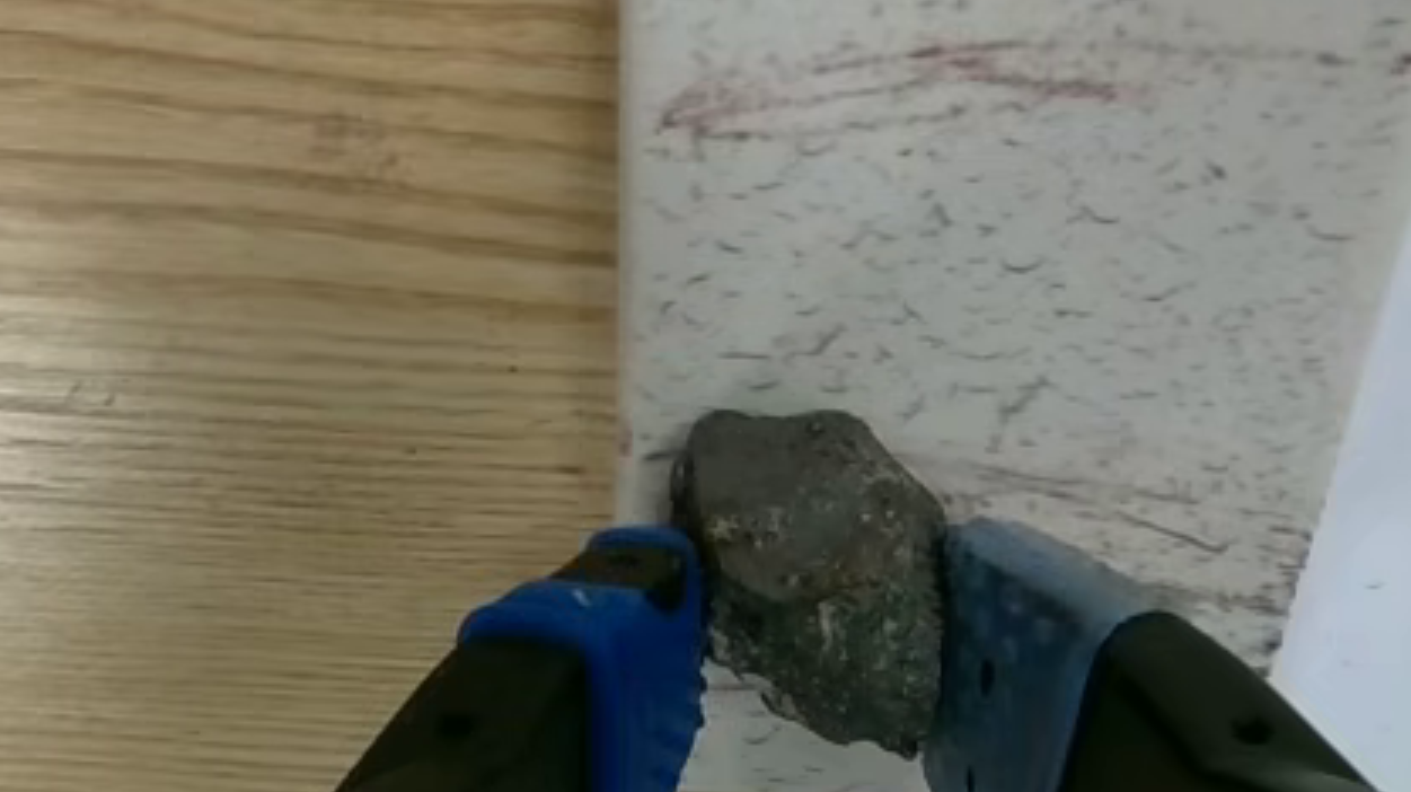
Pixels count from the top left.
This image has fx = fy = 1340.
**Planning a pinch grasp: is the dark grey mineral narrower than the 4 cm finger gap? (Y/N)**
Y.

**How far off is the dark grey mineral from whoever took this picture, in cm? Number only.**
11.9

